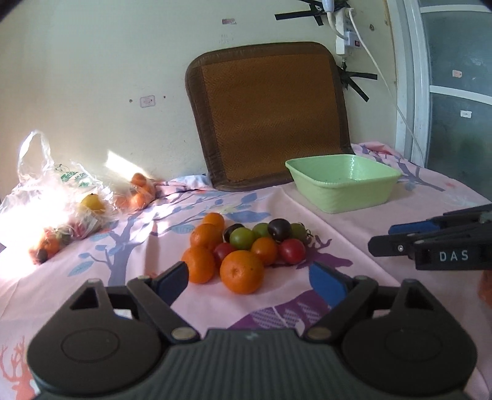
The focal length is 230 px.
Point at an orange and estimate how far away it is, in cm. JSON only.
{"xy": [241, 270], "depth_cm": 20.0}
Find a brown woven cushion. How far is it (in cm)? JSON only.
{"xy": [267, 106], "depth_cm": 49.1}
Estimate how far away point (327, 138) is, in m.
0.56
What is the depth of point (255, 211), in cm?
36.0
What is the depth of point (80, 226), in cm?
32.4
